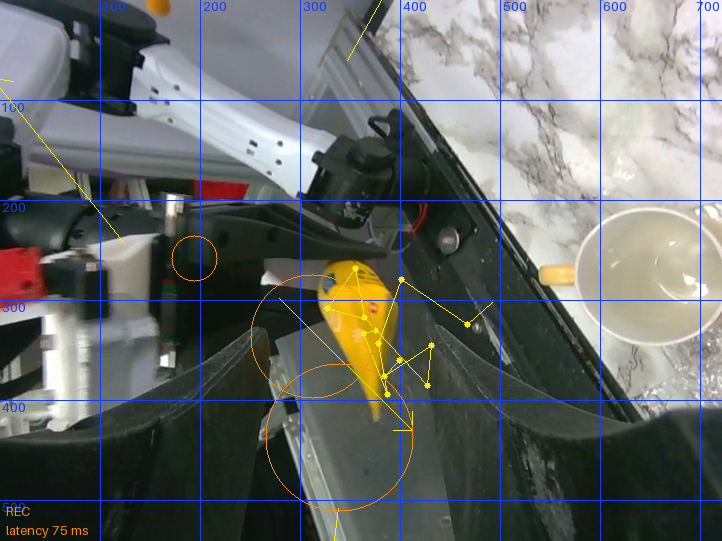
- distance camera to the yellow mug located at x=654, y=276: 34.1 cm
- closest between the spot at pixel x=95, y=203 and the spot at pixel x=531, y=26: the spot at pixel x=95, y=203
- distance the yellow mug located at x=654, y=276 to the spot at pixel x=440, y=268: 22.1 cm
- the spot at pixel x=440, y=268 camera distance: 51.3 cm
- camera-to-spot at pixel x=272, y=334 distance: 23.5 cm
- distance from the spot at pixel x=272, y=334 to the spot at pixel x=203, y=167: 58.7 cm
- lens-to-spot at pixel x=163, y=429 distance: 6.9 cm
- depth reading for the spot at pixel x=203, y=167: 73.6 cm
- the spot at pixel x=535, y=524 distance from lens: 6.0 cm
